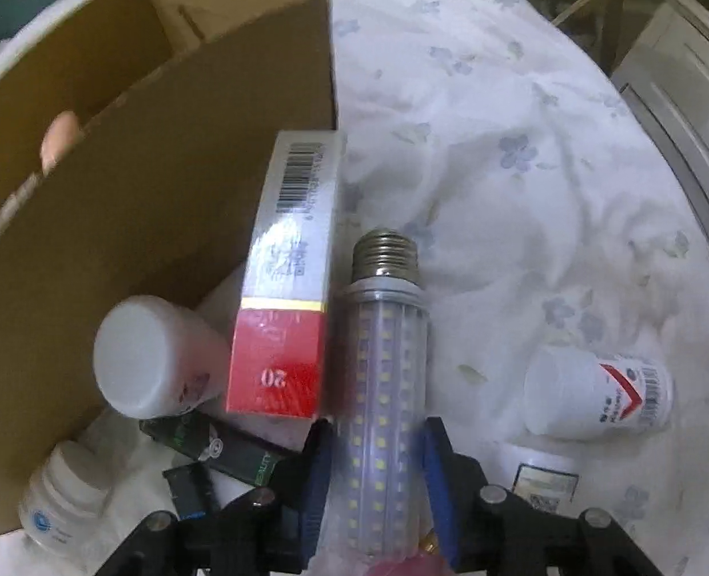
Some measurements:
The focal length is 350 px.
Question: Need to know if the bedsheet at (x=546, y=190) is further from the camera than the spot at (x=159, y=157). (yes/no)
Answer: Yes

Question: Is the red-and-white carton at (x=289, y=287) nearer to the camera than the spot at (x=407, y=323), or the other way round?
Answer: red-and-white carton at (x=289, y=287)

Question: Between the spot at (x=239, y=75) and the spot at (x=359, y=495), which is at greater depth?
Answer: spot at (x=359, y=495)

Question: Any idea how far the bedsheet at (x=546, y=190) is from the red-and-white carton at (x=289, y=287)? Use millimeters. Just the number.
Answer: 141

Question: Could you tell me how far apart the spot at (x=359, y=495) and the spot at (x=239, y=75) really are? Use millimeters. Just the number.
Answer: 128

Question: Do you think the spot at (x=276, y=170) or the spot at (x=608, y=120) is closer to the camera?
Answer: spot at (x=276, y=170)

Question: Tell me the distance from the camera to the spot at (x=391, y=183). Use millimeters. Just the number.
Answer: 160

